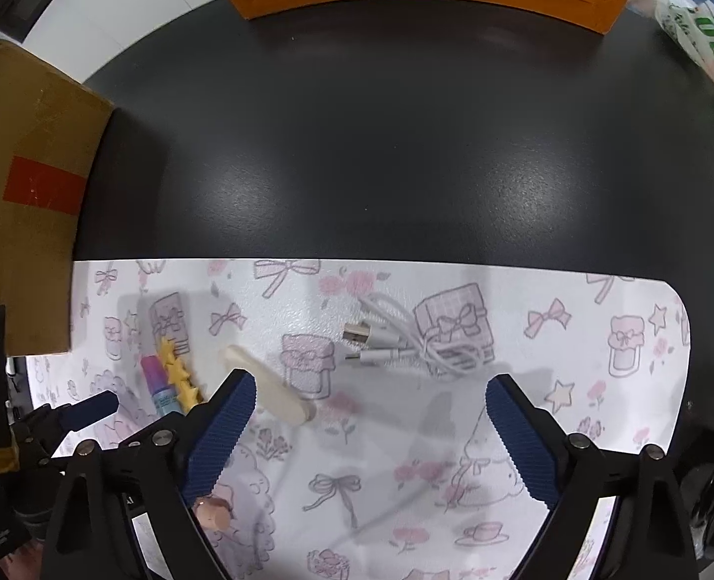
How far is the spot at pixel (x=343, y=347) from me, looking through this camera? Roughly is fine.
about 16 cm
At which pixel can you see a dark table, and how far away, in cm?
(x=368, y=149), 17 cm
